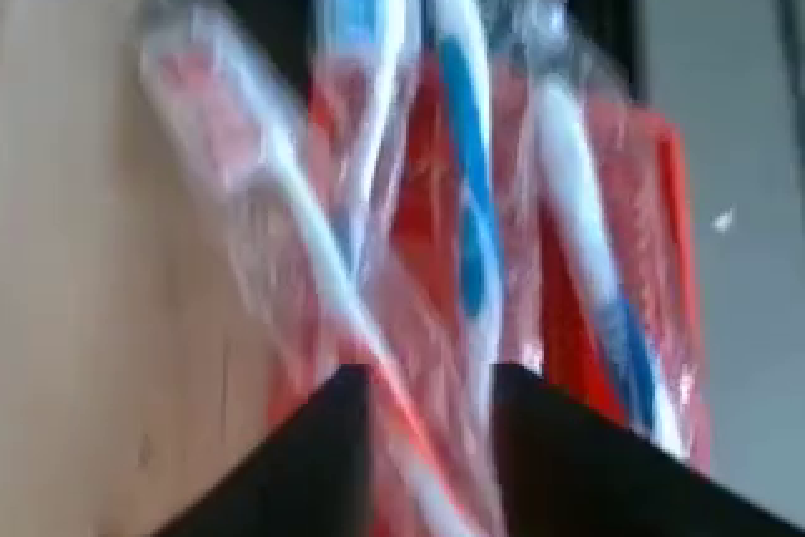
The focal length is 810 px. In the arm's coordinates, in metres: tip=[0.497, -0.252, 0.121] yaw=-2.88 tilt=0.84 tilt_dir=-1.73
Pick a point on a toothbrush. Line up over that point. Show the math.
Toothbrush: pixel (562, 131)
Where the gripper would land: (211, 480)
Offset right in the picture ≈ 0.065 m
Offset up in the picture ≈ 0.082 m
Picture right, in the arm's axes = (cos(yaw), sin(yaw)) = (cos(-2.88), sin(-2.88)) = (-0.966, -0.259)
Picture up, in the arm's axes = (-sin(yaw), cos(yaw)) = (0.259, -0.966)
Move = offset right × picture right + offset up × picture up = 0.065 × (-0.966, -0.259) + 0.082 × (0.259, -0.966) = (-0.042, -0.096) m
Target = tip + move = (0.497, -0.252) + (-0.042, -0.096) = (0.455, -0.348) m
Distance to move = √((-0.042)² + (-0.096)²) = 0.105 m
Lined up to begin with (within 0.02 m)? 0.105 ≥ 0.02, so no
